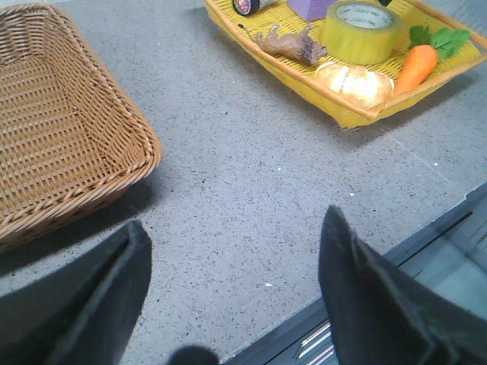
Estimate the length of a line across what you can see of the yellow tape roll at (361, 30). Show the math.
Real span ≈ 10.4 cm
Opposite edges: (325, 21), (394, 43)
Span in pixels = √((394 − 325)² + (43 − 21)²) = 72 px
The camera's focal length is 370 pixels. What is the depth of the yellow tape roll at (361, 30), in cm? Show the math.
Distance from the camera = focal length × real span ÷ span in pixels = 370 × 10.4 ÷ 72 = 53.4 cm
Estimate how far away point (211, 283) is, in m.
0.314
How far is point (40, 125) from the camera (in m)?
0.409
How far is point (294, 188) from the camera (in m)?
0.391
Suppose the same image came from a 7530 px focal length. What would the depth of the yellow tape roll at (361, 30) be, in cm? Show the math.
Distance from the camera = focal length × real span ÷ span in pixels = 7530 × 10.4 ÷ 72 = 1087.7 cm
